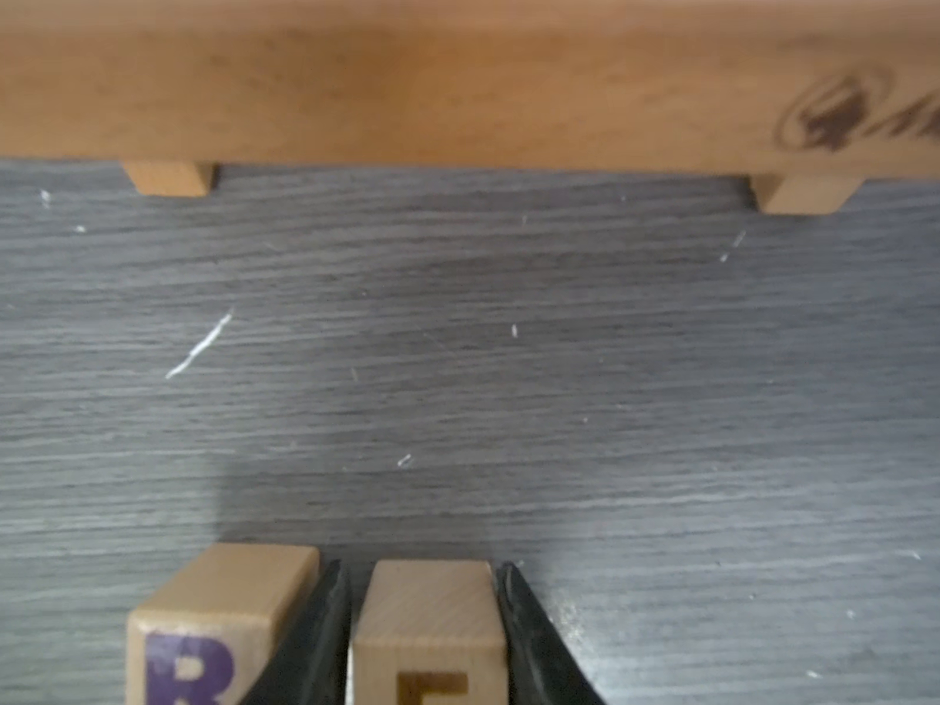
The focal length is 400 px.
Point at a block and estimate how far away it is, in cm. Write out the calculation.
Position in the image: (430, 642)
Edge pixels: (356, 632), (503, 632)
Apparent size = 503 - 356 = 147 px
Physical size ≈ 2.8 cm
Depth = focal length · physical size / apparent size = 400 · 2.8 / 147 = 7.6 cm
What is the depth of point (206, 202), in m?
0.105
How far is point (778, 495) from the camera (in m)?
0.099
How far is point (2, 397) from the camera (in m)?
0.108
